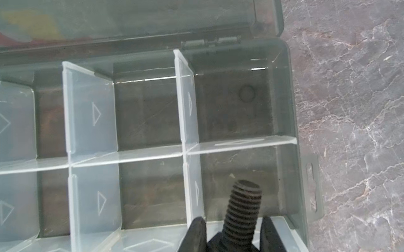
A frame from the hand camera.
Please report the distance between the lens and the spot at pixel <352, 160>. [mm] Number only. 171
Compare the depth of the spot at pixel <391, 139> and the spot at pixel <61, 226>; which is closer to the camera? spot at pixel <391, 139>
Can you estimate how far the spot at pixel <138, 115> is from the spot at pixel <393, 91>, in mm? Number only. 232
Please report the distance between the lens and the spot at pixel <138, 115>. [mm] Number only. 200
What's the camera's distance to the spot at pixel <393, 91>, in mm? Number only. 165
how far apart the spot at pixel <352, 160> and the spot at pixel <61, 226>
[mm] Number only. 264
